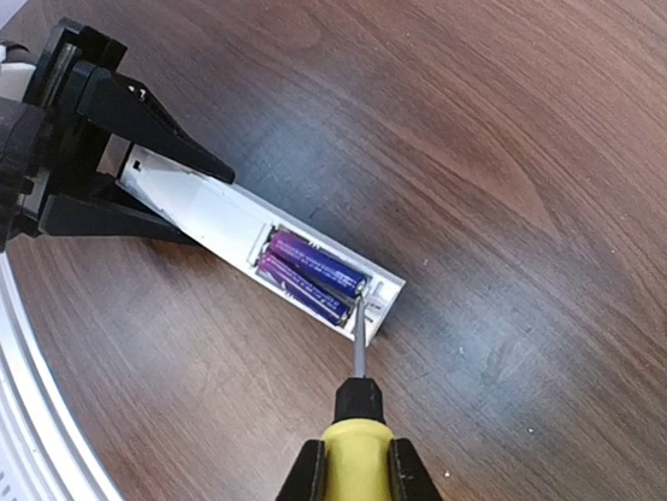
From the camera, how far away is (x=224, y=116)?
230 mm

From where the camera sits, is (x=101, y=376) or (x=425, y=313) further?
(x=101, y=376)

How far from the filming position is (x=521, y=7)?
8.27 inches

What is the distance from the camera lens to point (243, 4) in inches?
10.04

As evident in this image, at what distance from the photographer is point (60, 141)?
0.139 meters

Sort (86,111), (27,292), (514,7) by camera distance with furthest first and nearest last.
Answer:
(27,292)
(514,7)
(86,111)

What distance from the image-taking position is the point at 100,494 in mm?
189

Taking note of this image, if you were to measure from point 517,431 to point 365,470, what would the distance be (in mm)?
117

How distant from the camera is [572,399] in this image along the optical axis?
0.156m

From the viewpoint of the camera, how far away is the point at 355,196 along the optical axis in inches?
7.89

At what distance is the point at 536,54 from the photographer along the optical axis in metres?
0.200

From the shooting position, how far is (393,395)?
0.174m

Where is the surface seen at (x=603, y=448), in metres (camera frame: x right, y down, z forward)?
(0.125, 0.094, 0.146)

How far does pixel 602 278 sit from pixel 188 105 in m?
0.256

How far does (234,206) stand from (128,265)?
3.72 inches

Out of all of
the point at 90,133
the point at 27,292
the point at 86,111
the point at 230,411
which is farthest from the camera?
the point at 27,292

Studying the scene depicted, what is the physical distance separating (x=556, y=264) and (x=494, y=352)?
51 millimetres

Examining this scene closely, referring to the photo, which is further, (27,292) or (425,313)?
(27,292)

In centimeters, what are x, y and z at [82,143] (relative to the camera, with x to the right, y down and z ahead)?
(-11.6, -4.8, 16.0)

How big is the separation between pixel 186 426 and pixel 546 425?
175mm

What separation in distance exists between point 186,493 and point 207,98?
0.230 meters

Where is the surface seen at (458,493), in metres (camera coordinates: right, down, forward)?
(0.055, 0.110, 0.157)
